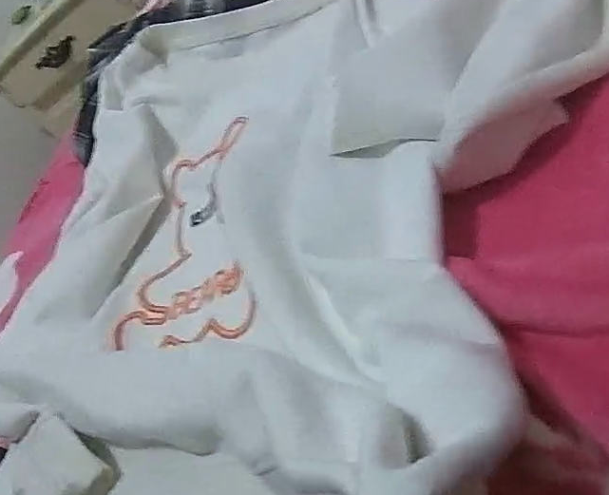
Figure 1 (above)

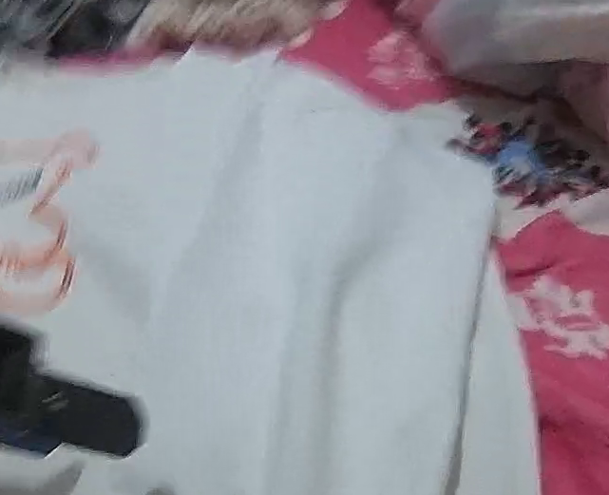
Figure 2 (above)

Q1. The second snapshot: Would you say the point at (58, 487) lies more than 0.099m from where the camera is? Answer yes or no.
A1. Yes.

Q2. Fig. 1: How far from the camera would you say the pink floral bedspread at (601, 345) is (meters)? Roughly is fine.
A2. 0.23m from the camera.

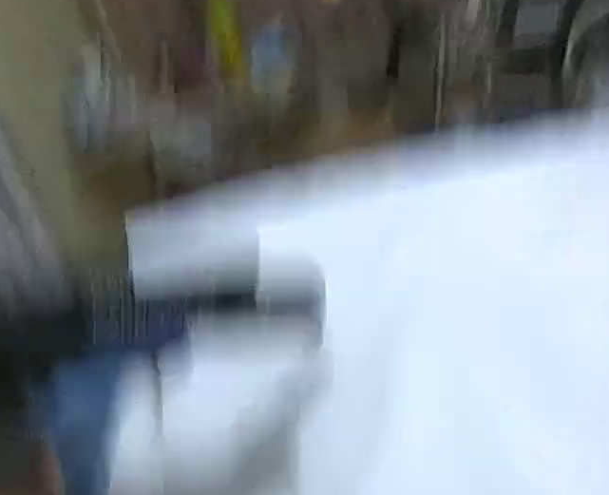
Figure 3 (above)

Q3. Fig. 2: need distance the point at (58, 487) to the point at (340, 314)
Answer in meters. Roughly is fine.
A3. That's roughly 0.13m.

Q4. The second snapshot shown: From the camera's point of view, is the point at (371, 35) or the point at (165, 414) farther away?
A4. My answer is the point at (371, 35).

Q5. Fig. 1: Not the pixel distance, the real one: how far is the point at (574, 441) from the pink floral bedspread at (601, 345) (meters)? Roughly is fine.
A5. 0.04m or so.

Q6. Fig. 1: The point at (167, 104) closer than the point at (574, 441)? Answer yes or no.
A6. No.

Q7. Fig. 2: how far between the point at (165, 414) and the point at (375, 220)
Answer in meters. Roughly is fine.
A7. Approximately 0.15m.

